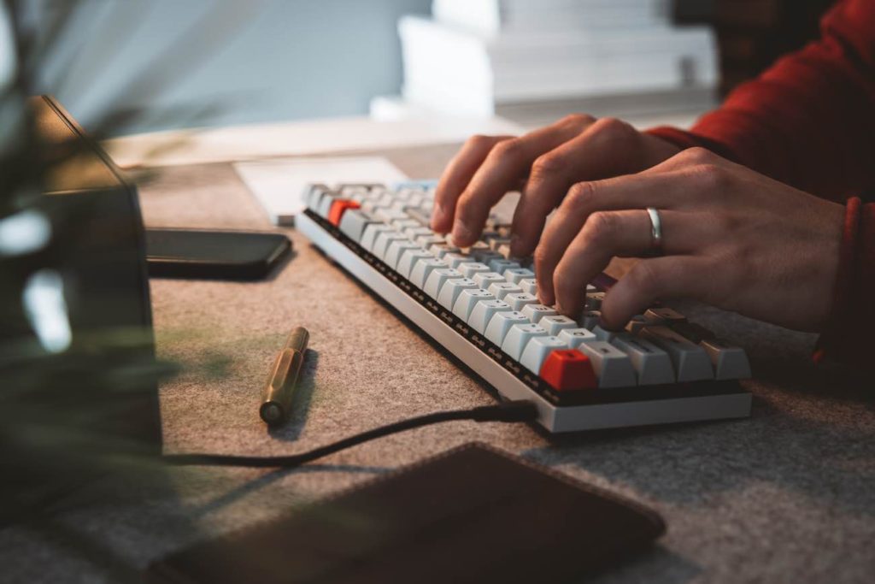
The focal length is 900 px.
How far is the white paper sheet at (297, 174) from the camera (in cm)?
97.8
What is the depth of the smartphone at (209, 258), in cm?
70.8
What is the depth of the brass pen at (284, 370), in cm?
47.0
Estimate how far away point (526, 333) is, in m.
0.466
